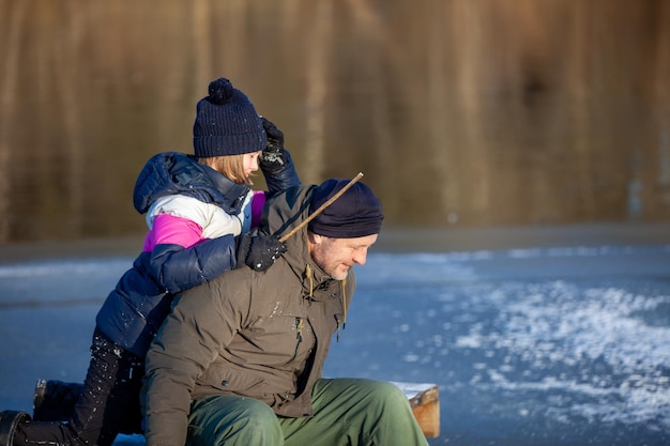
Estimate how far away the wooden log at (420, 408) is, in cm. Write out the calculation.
Edges: (402, 382), (436, 437)
Actual size: about 25.1 cm
Size in the image = sqrt((436 - 402)^2 + (437 - 382)^2) = 65 px
Focal length: about 2390 px
Depth = focal length * actual size / size in the image = 2390 * 25.1 / 65 = 922.9 cm
